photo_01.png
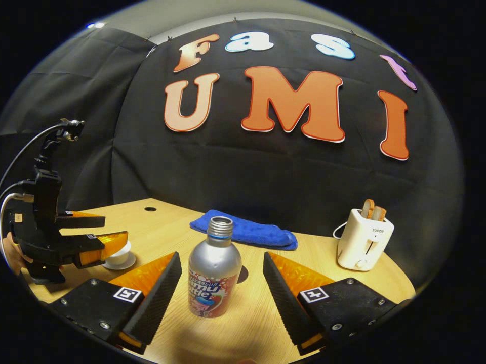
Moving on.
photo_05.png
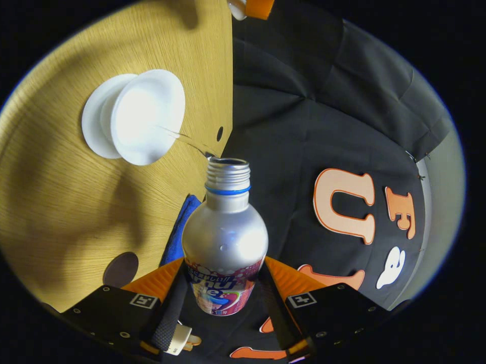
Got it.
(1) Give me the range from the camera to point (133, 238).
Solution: 17.5 centimeters
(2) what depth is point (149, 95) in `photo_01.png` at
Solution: 62.7 centimeters
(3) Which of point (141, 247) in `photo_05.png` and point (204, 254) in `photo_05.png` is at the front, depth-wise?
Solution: point (204, 254) in `photo_05.png`
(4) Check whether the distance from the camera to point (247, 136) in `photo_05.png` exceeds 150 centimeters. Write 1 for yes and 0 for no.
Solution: 0
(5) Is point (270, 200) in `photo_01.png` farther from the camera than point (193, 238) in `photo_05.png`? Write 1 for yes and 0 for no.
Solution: 1
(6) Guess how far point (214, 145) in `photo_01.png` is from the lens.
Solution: 54.1 centimeters
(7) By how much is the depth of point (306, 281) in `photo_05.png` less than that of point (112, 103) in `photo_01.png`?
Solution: 52.0 centimeters
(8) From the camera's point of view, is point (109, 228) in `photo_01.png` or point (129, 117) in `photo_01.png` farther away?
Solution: point (129, 117) in `photo_01.png`
